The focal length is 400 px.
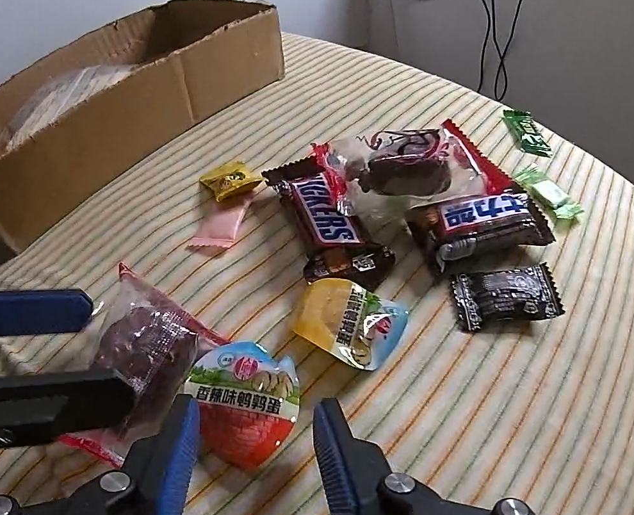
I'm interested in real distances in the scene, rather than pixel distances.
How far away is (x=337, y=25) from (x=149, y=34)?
1.214 ft

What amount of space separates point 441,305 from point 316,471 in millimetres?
87

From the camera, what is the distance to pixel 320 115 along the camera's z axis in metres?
0.262

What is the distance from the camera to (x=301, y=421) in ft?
0.436

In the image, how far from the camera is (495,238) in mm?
170

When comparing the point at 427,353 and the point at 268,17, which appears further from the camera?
the point at 268,17

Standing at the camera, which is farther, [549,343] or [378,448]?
[549,343]

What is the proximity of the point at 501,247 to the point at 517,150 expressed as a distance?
10.9cm

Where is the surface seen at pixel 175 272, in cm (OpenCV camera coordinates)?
(-6.6, 0.6, 17.6)

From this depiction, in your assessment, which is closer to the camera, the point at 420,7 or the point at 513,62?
the point at 513,62

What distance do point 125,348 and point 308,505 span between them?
82 millimetres

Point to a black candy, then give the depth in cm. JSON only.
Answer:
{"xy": [506, 294], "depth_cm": 15.9}

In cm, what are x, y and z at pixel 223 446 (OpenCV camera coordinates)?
(-2.9, 6.1, 11.5)

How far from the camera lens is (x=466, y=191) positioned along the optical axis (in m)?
0.172

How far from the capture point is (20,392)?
0.073 metres

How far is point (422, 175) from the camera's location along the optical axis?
16.6 cm

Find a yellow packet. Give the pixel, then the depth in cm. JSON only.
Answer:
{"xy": [346, 317], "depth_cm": 14.2}

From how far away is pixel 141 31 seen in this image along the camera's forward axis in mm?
328

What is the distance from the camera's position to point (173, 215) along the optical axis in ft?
0.660
